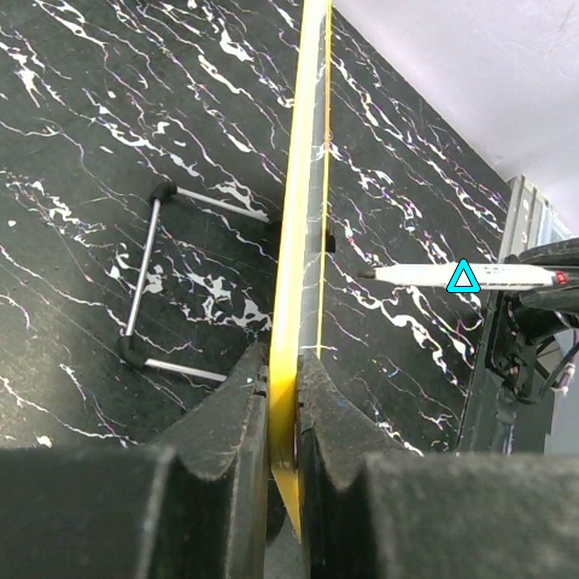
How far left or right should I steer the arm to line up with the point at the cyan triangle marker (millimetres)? 69 mm to the right
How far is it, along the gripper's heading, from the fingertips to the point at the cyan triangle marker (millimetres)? 51 mm
